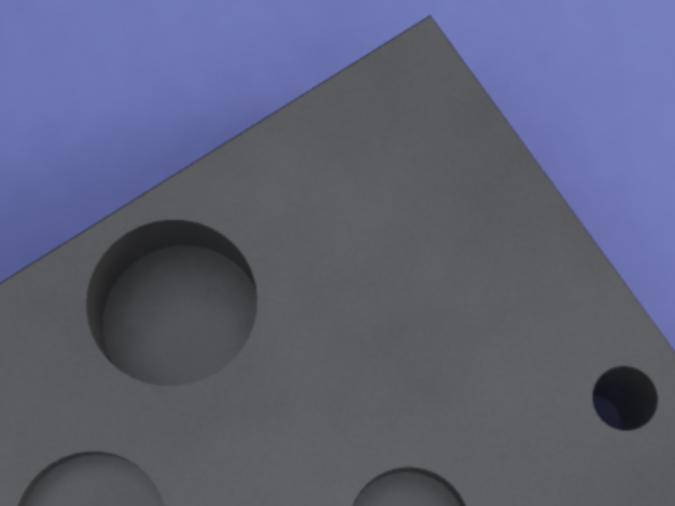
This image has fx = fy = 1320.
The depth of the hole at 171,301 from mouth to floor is 0.7 inches.
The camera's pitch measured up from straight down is 16°.
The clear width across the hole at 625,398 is 0.5 inches.
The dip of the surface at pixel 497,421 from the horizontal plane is 0°.
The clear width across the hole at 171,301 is 1.3 inches.
